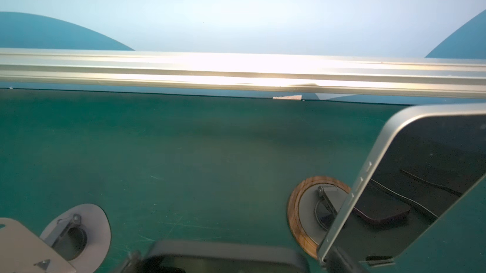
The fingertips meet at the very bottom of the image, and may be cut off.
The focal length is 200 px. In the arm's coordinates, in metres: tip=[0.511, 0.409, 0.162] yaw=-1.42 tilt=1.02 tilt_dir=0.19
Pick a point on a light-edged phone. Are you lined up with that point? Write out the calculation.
Light-edged phone: pixel (440, 145)
Spot straight below the gripper: (236, 268)
Offset right in the image ≈ 0.107 m
Offset up in the image ≈ 0.045 m
Image right, in the arm's axes = (cos(yaw), sin(yaw)) = (cos(-1.42), sin(-1.42)) = (0.150, -0.989)
Image up, in the arm's axes = (-sin(yaw), cos(yaw)) = (0.989, 0.150)
Move = offset right × image right + offset up × image up = 0.107 × (0.150, -0.989) + 0.045 × (0.989, 0.150) = (0.061, -0.099) m
New position = tip + move = (0.511, 0.409) + (0.061, -0.099) = (0.572, 0.310) m
Length of the move = √(0.061² + (-0.099)²) = 0.116 m
Lined up (within 0.02 m)? 0.116 ≥ 0.02, so no
